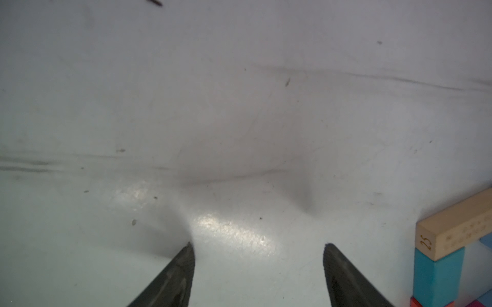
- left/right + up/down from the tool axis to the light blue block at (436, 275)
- Needs 5.8 inches to the right and 2.2 inches down to point at the light blue block at (436, 275).
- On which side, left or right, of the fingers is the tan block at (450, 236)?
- right
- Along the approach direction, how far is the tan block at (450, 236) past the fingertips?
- Something like 1.0 inches.
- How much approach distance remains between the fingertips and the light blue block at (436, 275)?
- About 0.7 inches along the axis.
